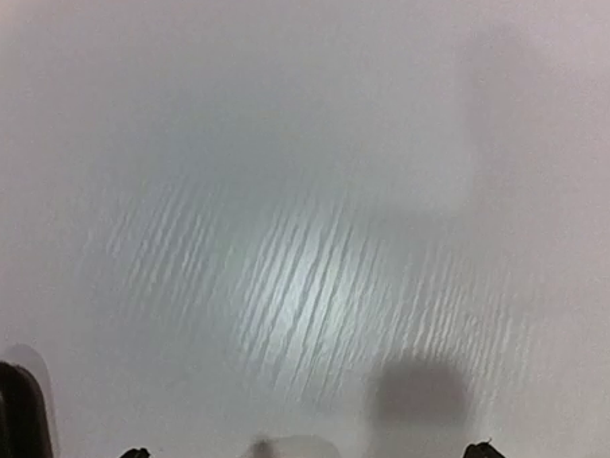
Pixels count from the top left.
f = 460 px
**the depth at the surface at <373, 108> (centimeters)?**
About 20.8 cm

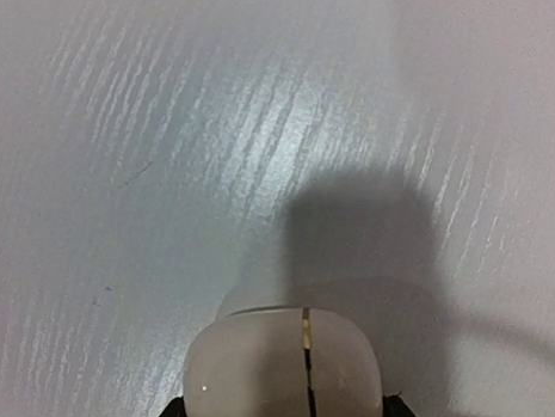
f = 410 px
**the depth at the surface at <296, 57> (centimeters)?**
About 9.7 cm

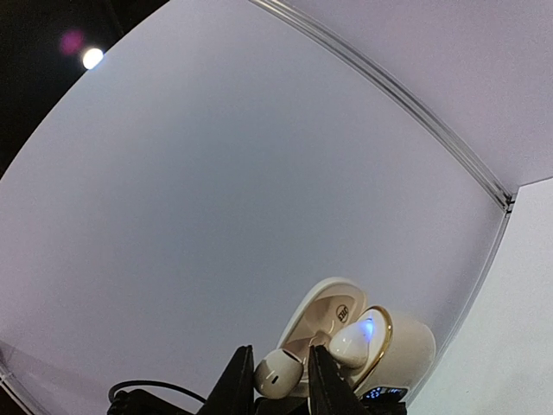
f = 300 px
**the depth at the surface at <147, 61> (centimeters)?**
About 52.3 cm

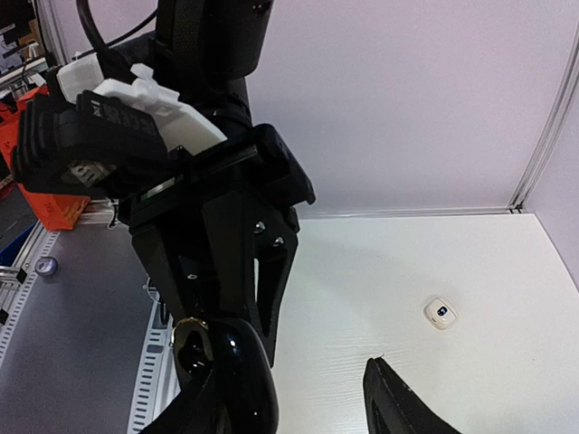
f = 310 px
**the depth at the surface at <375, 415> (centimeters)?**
About 8.1 cm

